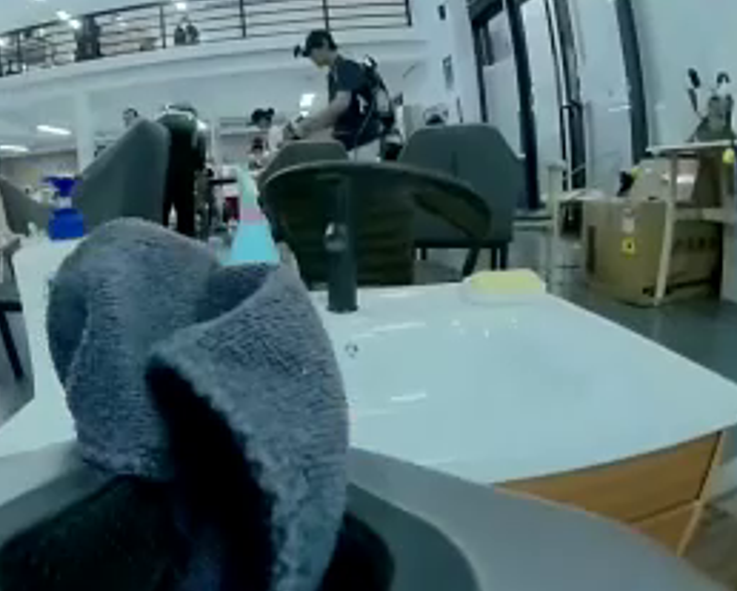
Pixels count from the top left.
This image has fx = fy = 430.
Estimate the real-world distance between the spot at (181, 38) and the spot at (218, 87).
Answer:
Around 845 mm.
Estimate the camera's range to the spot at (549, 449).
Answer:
I'd say 319 mm.
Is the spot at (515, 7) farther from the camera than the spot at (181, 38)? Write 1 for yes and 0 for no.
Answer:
0
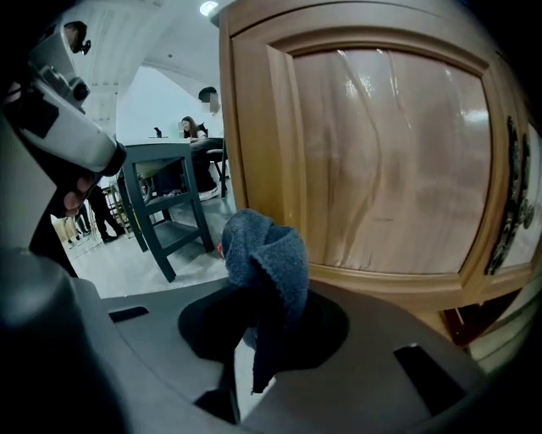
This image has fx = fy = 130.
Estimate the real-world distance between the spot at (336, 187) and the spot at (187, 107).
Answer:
Around 4637 mm.
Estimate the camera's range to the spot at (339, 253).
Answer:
I'd say 100 mm.
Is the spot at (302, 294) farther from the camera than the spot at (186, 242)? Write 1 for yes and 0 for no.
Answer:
0
